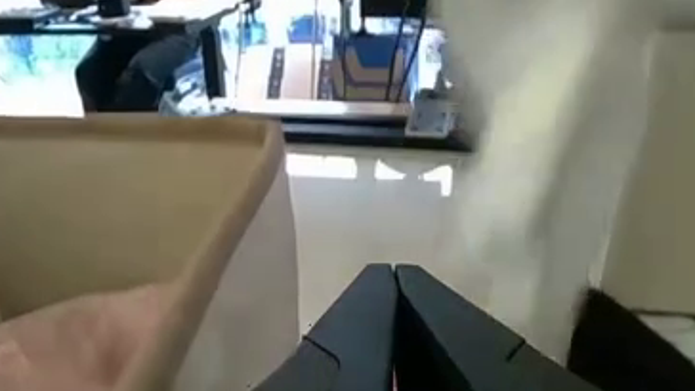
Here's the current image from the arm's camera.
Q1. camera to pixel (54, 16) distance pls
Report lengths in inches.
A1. That's 81.1 in.

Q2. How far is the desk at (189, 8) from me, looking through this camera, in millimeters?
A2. The camera is 2147 mm from the desk at (189, 8).

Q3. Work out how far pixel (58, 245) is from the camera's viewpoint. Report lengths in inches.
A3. Somewhere near 10.1 in.

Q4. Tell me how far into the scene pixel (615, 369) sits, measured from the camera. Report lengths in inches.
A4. 15.1 in from the camera.

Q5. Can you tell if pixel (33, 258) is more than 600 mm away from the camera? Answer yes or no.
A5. no

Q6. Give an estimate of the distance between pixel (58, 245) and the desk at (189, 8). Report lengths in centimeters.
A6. roughly 205.7 cm

